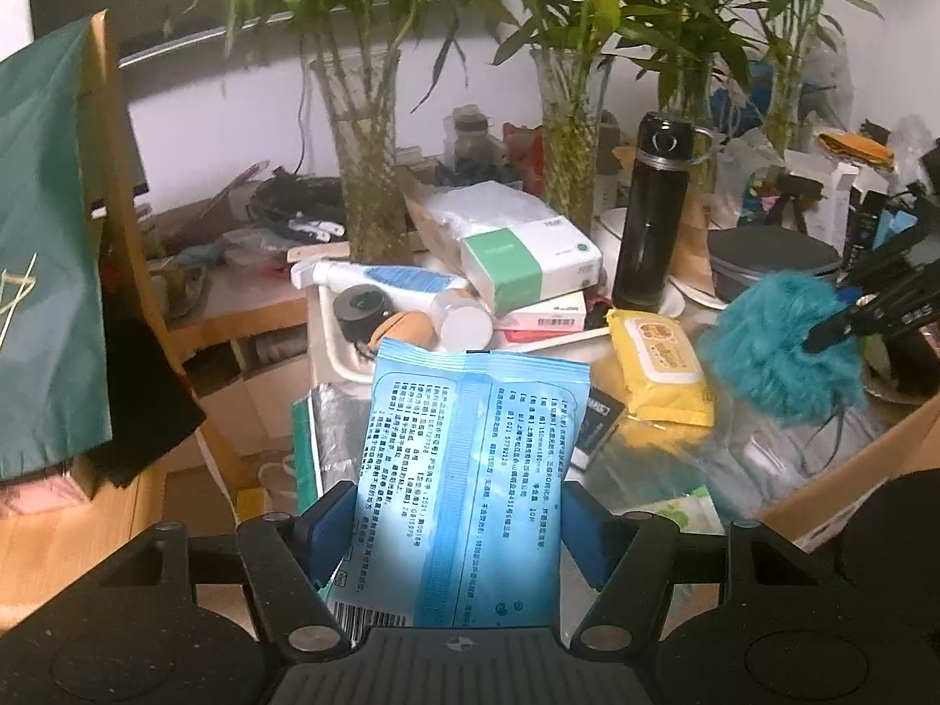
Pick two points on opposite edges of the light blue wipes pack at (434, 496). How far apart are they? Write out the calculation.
Actual size ≈ 5.9 cm
Endpoints: (358, 486), (559, 514)
Apparent size = √((559 − 358)² + (514 − 486)²) = 203 px
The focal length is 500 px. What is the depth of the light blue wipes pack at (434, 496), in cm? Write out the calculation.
Distance = focal length × actual size ÷ apparent size = 500 × 5.9 ÷ 203 = 14.5 cm
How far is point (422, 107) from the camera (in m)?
0.941
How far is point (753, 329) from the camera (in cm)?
29.5
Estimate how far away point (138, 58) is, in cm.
65.2
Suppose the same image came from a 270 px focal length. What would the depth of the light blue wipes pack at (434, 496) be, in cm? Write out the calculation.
Distance = focal length × actual size ÷ apparent size = 270 × 5.9 ÷ 203 = 7.8 cm
